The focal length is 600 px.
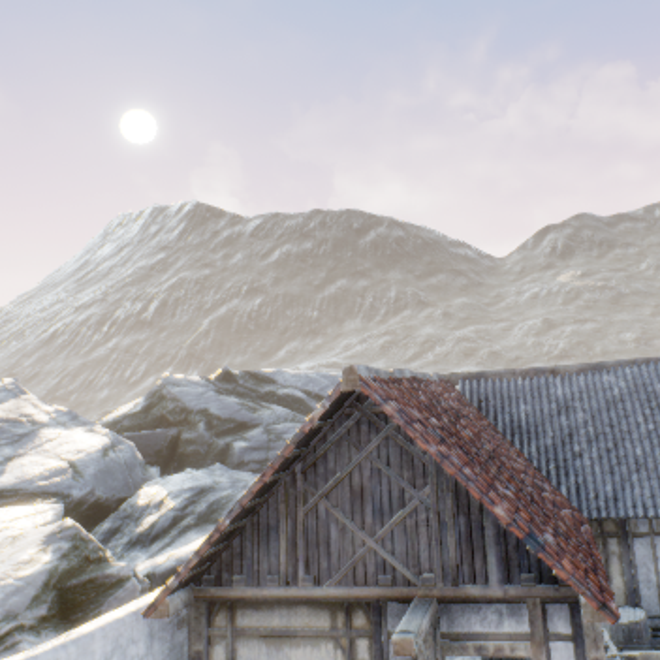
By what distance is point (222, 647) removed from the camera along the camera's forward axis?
958cm

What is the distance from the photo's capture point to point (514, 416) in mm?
14202

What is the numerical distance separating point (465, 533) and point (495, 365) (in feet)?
214

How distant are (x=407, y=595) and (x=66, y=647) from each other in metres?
4.24

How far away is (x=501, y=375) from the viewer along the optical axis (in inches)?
592

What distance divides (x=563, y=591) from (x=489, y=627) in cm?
118

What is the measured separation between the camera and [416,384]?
36.2 feet

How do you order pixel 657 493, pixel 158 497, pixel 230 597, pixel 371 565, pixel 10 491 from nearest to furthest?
pixel 371 565, pixel 230 597, pixel 657 493, pixel 10 491, pixel 158 497

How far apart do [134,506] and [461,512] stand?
15085 mm

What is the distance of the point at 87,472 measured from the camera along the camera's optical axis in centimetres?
2009

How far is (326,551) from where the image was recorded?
890cm

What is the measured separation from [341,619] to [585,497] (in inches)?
237

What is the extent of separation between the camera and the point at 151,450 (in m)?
27.4

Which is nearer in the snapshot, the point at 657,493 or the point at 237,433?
the point at 657,493

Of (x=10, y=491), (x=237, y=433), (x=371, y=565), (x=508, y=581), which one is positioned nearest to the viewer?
(x=508, y=581)

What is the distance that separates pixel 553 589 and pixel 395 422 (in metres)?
2.91

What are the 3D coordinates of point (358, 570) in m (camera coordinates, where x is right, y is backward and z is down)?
(0.47, -8.71, 3.29)

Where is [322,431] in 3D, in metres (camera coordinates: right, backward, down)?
(-0.04, -9.02, 1.46)

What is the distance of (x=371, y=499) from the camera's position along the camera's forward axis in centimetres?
874

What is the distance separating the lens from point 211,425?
27677 millimetres

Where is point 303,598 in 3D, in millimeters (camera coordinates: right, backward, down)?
(-284, -9170, 3799)

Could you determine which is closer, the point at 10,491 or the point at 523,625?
the point at 523,625
